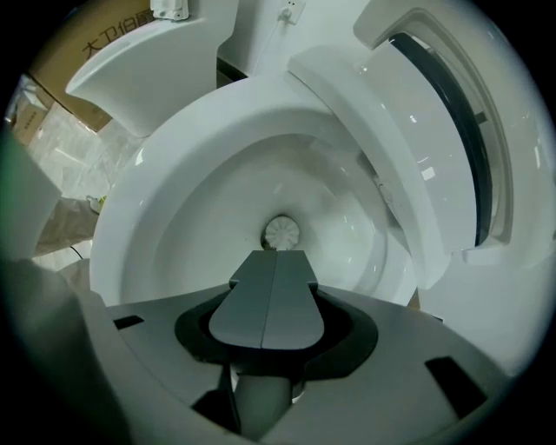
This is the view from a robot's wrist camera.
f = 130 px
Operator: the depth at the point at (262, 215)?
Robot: 30.3 centimeters
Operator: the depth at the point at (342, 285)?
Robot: 23.3 centimeters
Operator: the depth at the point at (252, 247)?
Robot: 30.0 centimeters
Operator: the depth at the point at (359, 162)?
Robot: 17.0 centimeters
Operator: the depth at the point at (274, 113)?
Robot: 10.9 centimeters
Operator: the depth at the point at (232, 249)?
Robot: 25.2 centimeters
